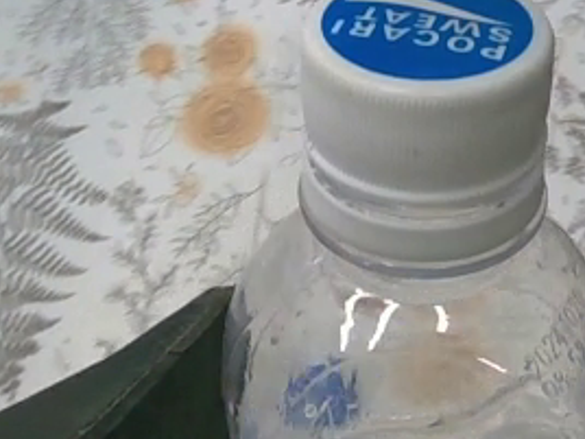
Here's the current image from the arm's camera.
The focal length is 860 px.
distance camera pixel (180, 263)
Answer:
41.2cm.
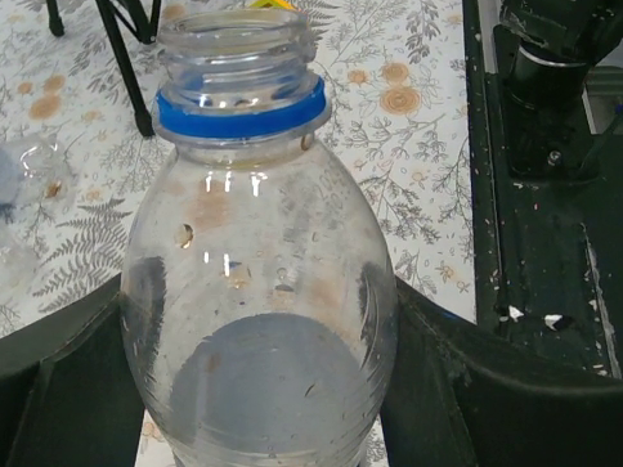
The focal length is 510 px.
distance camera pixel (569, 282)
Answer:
40.0cm.
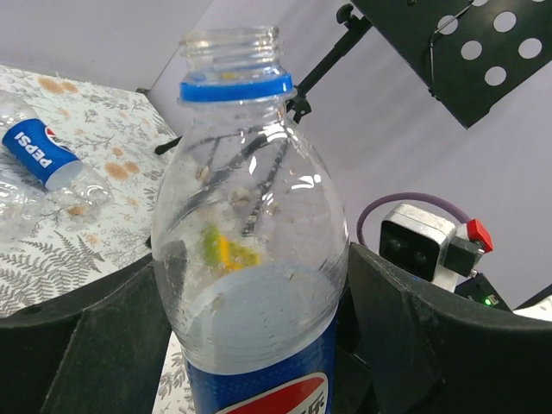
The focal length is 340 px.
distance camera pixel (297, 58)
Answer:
71.2cm.
